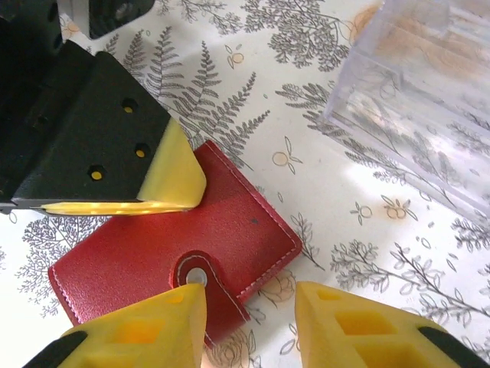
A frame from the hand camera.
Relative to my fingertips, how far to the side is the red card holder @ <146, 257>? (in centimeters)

4.8 cm left.

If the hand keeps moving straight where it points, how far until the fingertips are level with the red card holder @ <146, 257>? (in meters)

Roughly 0.043 m.

